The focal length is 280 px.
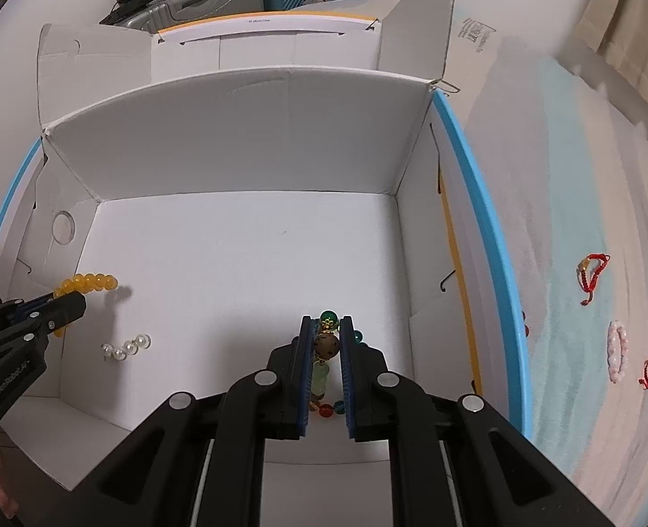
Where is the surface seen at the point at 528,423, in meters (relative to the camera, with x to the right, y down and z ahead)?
(0.075, 0.060, 0.068)

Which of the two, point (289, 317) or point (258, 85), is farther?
point (289, 317)

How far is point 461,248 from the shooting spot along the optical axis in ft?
0.399

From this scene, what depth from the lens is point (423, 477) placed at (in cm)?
4.2

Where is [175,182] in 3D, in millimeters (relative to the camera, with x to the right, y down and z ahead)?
(-141, -76, 225)

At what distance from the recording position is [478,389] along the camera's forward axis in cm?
10.0

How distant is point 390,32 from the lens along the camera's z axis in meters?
0.241

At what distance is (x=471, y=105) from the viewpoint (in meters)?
0.341

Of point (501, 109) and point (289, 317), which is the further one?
point (501, 109)

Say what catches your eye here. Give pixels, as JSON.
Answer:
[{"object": "multicoloured bead bracelet", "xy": [326, 347]}, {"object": "yellow bracelet", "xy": [87, 282]}, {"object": "pink bead bracelet", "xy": [615, 351]}, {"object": "pale blue cloth", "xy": [590, 217]}, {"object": "pearl bracelet", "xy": [128, 347]}]

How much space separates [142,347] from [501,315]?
242mm

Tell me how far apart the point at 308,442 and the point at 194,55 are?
1.572ft

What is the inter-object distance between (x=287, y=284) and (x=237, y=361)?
0.070m

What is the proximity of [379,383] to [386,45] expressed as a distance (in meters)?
0.367

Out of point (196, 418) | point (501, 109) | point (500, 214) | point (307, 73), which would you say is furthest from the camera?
point (501, 109)

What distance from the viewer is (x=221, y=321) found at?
0.644ft

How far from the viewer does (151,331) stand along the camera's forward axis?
18.9cm

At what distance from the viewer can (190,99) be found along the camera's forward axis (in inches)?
5.88
